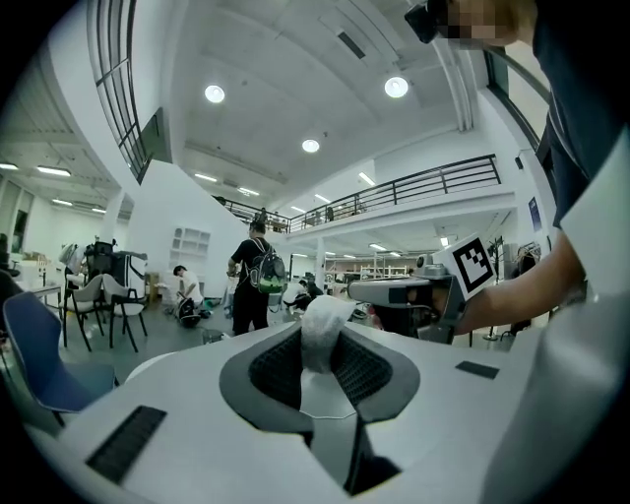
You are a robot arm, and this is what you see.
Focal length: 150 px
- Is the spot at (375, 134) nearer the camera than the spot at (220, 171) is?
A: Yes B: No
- A
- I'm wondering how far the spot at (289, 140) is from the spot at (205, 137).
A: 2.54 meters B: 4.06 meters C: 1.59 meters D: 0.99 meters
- B
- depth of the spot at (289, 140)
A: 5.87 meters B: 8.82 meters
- A
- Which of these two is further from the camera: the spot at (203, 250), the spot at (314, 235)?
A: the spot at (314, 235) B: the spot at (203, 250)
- A
